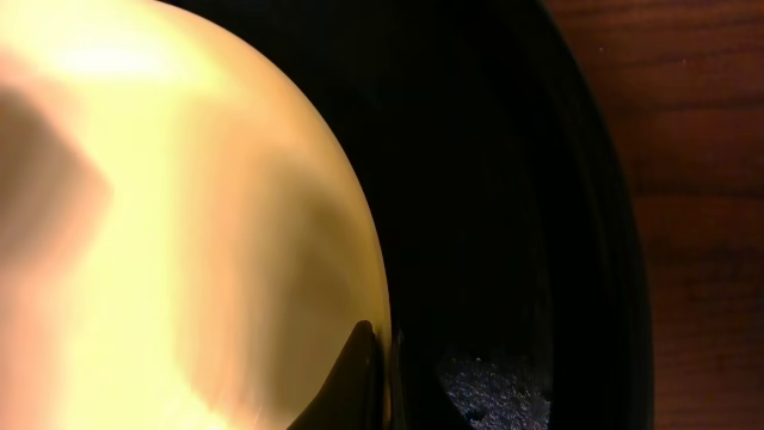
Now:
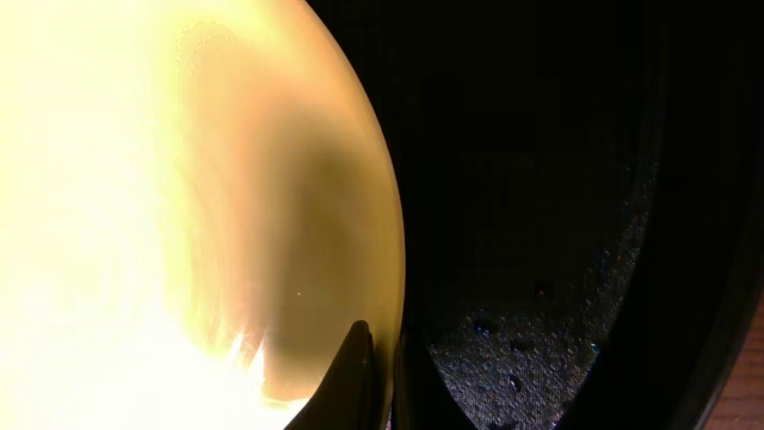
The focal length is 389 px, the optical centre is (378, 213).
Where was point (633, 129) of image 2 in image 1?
[528, 299]
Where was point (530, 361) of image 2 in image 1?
out of view
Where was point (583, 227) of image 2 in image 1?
[497, 390]
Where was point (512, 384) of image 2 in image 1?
out of view
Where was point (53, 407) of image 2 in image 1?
out of view
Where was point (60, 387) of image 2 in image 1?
out of view
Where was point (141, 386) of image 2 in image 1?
out of view
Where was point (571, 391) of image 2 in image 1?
out of view
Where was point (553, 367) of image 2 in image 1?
out of view
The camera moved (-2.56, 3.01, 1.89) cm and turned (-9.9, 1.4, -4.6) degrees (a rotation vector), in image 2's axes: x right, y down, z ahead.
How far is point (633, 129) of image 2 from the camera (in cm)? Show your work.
In image 1: (528, 299)
Lens distortion: small
With the camera's turn undone = (528, 299) rotated by (9.9, -1.4, 4.6) degrees = (509, 241)
Disparity in x = 509 - 633 = -124 px
Pixels from centre = 509 - 378 = 131 px
Depth = (focal length * move right - pixels from centre * move ahead) / disparity = (389 * (-2.56) - 131 * 1.89) / (-124) = (-995.84 - 247.59) / (-124) = -1243.43 / (-124) = 10.0 cm
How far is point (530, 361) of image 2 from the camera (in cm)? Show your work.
In image 1: out of view, so can't triangulate
Depth by eye ≈ 10.4 cm
